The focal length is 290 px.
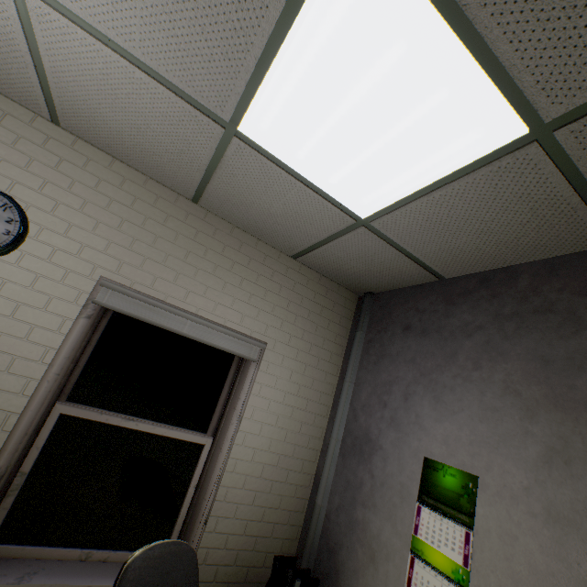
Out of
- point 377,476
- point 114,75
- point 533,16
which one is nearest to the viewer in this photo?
point 533,16

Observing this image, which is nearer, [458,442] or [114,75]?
[114,75]

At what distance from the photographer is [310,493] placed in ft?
8.52

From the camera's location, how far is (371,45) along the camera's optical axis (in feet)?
3.48

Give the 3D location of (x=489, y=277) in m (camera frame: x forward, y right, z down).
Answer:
(2.05, 1.37, -0.11)

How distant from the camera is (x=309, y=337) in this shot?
2.84m

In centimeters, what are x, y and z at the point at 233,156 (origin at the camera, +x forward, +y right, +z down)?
(180, -37, -84)

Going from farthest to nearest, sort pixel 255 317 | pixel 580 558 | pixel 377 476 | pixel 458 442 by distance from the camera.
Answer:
pixel 255 317
pixel 377 476
pixel 458 442
pixel 580 558

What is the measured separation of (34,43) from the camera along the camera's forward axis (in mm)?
1497

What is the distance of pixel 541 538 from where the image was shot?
1.32m

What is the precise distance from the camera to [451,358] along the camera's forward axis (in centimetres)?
203

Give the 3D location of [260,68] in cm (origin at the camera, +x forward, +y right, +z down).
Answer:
(127, -14, -97)

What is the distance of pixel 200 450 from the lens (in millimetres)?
2328

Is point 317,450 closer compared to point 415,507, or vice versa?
point 415,507

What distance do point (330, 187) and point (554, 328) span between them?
148 cm

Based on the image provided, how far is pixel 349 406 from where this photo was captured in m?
2.64

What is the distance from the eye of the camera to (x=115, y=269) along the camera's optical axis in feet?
6.91

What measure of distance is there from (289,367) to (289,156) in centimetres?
177

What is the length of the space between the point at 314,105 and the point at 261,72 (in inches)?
10.4

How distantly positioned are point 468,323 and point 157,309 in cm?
222

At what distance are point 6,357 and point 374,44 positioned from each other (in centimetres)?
248

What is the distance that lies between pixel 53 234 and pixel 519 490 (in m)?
3.09

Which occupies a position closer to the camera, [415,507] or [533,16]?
[533,16]
